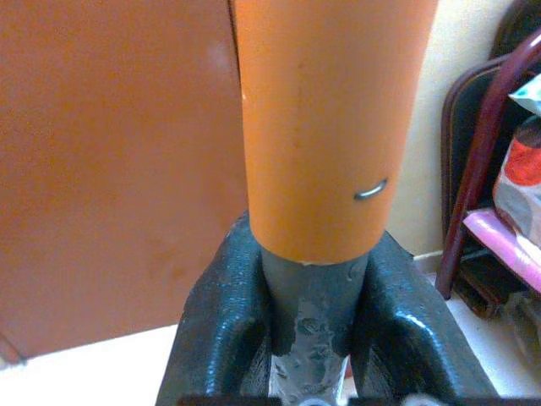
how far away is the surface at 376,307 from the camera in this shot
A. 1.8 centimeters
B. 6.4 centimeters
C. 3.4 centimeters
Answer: B. 6.4 centimeters
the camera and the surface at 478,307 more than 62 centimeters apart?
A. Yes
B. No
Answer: A. Yes
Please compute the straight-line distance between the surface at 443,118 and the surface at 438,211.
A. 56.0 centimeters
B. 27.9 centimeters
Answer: B. 27.9 centimeters
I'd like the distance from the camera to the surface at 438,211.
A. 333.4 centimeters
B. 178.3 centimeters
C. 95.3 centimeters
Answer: C. 95.3 centimeters
